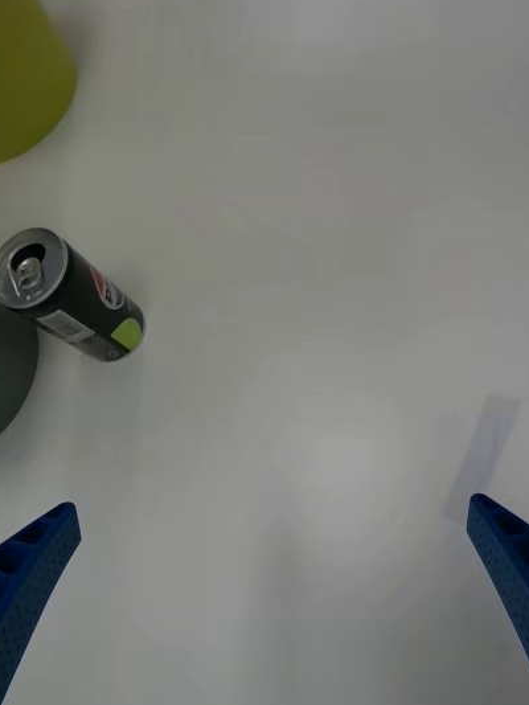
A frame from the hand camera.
What is the distance between the camera and the spot at pixel x=93, y=360 (centimetres)? Leave out the unit.
39.7
What is the distance between the camera and the spot at pixel x=382, y=607 (centimetres)? Leave out the unit.
29.6
What is the distance between the camera and the spot at pixel x=150, y=27 (centimetres)? Leave out the unit.
49.8
What is the distance between the camera and the spot at pixel x=320, y=327 (centimetres)? Leave out the unit.
36.0
What is the distance between the camera and the spot at pixel x=263, y=504 (centimetres)? Leave out the unit.
33.1
What is the distance between the camera and the spot at pixel x=398, y=631 (centimetres)? Leave out the unit.
29.0
